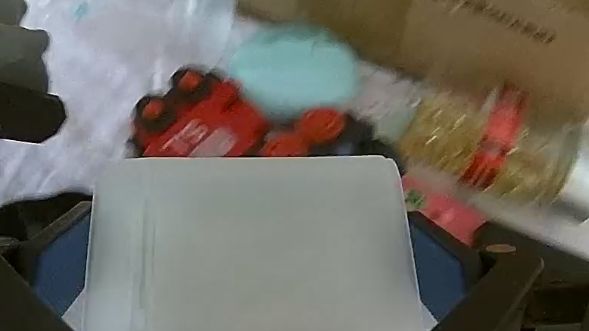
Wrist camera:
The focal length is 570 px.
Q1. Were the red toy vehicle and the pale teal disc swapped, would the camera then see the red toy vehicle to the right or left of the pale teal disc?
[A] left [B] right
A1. B

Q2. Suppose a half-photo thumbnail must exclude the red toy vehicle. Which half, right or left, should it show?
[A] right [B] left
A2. A

